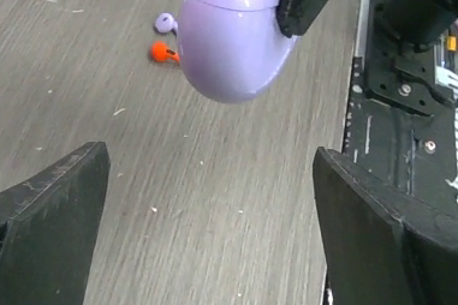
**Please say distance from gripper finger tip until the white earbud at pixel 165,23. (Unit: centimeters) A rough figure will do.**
25 centimetres

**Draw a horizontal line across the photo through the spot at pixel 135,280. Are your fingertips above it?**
yes

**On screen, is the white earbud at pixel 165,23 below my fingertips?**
no

